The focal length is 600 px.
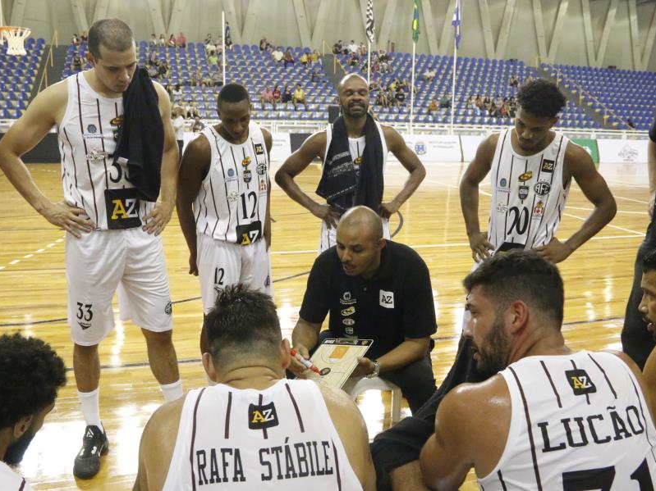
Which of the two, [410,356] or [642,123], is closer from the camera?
[410,356]

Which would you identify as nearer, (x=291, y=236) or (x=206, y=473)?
(x=206, y=473)

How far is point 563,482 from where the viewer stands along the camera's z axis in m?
1.51

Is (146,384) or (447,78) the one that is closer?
(146,384)

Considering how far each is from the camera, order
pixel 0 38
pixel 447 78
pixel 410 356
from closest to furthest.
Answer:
pixel 410 356 < pixel 0 38 < pixel 447 78

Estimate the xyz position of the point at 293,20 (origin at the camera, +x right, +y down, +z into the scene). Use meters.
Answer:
(-1.65, -10.77, 28.83)

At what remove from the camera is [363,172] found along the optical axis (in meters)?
4.06

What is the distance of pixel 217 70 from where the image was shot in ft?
81.9

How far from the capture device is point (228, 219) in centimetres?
368

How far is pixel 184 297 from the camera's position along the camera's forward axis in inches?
236

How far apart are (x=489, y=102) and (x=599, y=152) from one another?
5.55 m

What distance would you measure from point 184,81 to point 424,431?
76.1 feet

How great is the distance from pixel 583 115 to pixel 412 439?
94.6ft

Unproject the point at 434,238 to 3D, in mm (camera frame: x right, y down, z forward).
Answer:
(1557, -108, 8733)

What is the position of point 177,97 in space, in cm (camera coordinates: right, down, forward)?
(-543, -534, 2185)

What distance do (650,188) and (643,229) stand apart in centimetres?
711

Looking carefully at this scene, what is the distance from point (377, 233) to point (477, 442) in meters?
1.55

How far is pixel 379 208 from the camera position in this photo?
412cm

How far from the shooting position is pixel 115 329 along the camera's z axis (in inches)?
202

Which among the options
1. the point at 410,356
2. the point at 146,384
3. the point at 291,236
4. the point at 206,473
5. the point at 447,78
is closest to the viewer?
the point at 206,473

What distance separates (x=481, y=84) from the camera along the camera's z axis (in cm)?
2816

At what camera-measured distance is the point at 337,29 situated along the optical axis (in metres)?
29.3

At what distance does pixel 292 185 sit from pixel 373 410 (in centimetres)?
167
